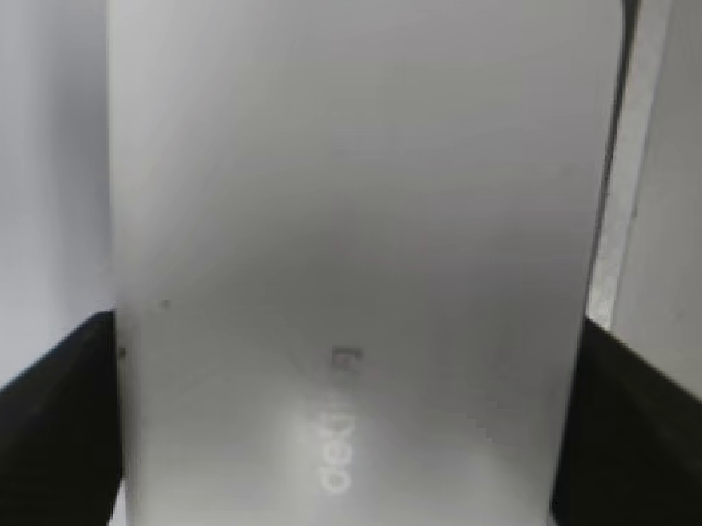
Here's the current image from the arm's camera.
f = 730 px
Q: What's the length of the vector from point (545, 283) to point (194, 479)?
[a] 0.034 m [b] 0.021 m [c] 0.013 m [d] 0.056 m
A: d
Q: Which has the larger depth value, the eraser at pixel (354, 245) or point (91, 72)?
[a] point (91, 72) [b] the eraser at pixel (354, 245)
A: a
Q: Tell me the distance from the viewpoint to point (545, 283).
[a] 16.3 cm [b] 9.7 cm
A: b
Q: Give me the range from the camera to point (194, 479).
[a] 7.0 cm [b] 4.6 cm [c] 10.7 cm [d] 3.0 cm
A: c
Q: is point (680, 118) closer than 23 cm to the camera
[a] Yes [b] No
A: a
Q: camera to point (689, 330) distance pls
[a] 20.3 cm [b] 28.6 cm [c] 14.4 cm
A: c
